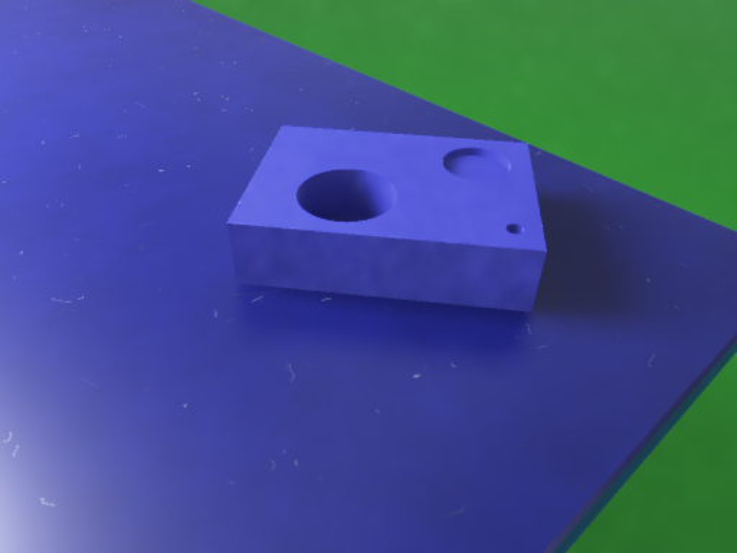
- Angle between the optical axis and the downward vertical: 51 deg
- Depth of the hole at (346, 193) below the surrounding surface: 3.0 centimetres
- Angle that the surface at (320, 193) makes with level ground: 90 deg
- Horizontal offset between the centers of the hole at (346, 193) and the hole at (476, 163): 7.9 centimetres
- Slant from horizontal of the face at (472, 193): 0 deg
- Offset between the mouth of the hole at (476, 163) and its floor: 0.5 centimetres
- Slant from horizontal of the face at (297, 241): 90 deg
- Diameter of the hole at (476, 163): 3.8 centimetres
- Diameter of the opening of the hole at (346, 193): 5.2 centimetres
